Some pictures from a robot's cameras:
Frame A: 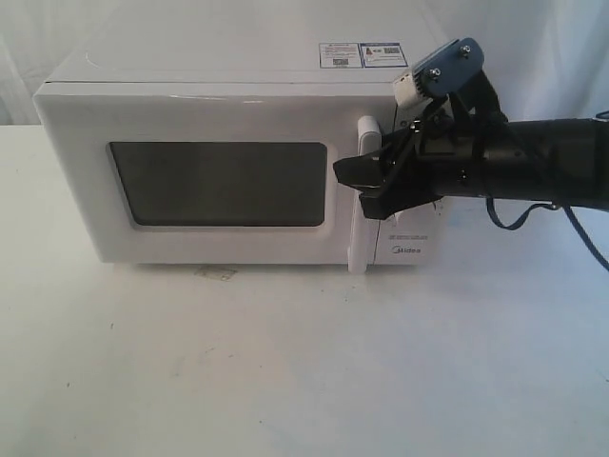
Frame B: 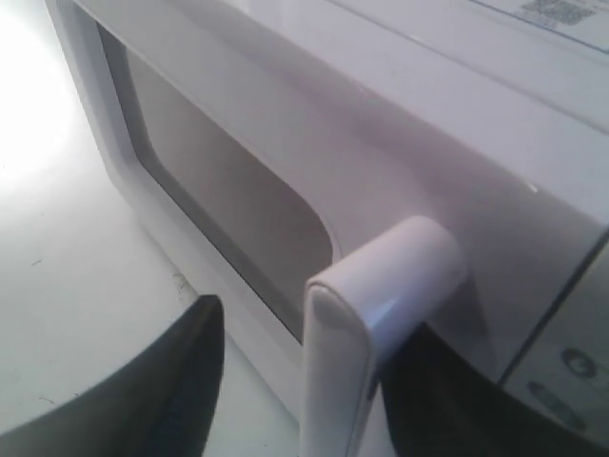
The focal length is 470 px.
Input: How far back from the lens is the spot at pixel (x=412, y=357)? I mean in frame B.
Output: 0.093 metres
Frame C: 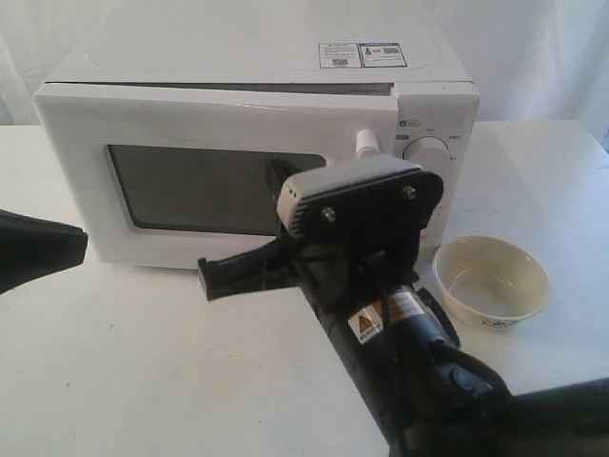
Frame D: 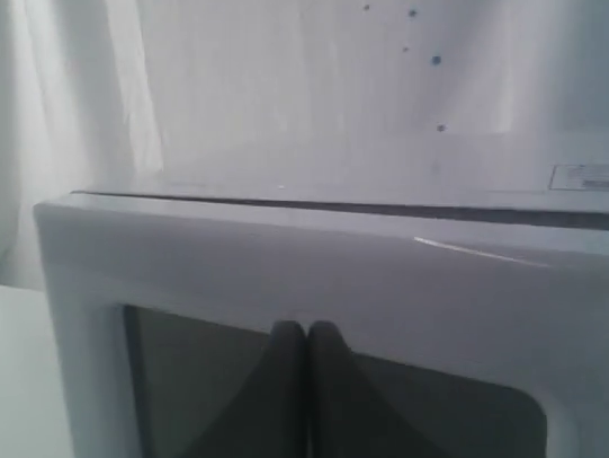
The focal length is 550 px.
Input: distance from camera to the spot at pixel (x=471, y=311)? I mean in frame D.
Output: 0.230 metres
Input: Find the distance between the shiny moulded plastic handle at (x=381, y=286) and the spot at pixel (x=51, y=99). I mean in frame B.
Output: 0.555 metres
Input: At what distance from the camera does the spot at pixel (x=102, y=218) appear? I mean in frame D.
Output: 0.309 metres
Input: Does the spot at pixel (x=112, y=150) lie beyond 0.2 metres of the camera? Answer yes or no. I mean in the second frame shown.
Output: Yes
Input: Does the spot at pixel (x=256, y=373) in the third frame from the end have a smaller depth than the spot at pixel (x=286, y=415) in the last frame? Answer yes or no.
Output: No
